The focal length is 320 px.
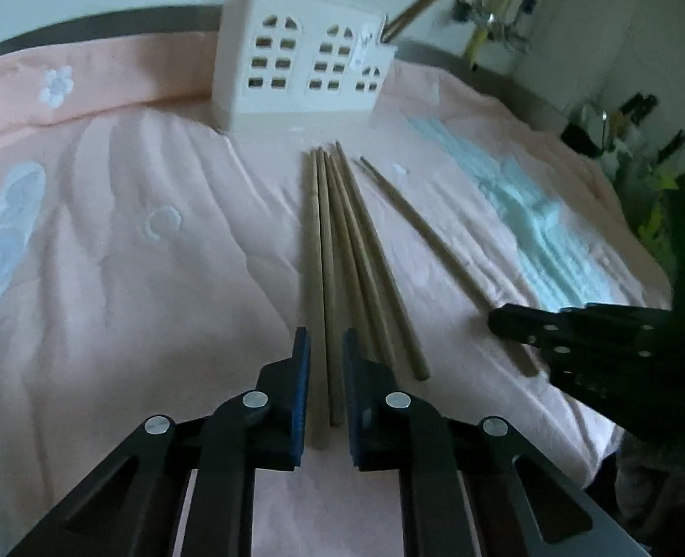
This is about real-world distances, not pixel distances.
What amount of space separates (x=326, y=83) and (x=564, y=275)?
0.31 meters

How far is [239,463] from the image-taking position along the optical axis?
0.186 feet

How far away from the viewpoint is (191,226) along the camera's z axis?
17.9 centimetres

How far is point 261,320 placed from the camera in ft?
0.51

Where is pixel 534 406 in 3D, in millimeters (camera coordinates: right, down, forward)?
(123, 83, 166)

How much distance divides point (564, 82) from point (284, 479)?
0.82 metres

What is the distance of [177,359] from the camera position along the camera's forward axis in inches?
5.05

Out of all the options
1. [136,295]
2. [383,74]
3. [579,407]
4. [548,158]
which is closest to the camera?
[136,295]

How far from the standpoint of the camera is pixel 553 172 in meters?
0.46

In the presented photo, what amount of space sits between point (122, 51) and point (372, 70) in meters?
0.27

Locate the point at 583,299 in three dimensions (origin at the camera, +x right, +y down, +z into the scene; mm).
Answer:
(249, 26, 259)

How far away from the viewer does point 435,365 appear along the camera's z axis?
0.554ft

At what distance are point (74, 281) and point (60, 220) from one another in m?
0.06

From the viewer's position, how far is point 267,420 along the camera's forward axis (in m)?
0.07

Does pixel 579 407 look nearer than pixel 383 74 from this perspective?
Yes

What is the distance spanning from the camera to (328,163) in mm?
265

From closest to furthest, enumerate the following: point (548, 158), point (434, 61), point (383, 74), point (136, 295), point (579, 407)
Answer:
1. point (136, 295)
2. point (579, 407)
3. point (383, 74)
4. point (434, 61)
5. point (548, 158)

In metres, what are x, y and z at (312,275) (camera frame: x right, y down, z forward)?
(-0.017, -0.002, 0.183)

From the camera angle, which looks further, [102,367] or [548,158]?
[548,158]

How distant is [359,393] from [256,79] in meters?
0.26

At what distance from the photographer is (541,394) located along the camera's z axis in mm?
172

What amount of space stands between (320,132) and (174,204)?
0.604ft

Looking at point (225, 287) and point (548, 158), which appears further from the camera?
point (548, 158)
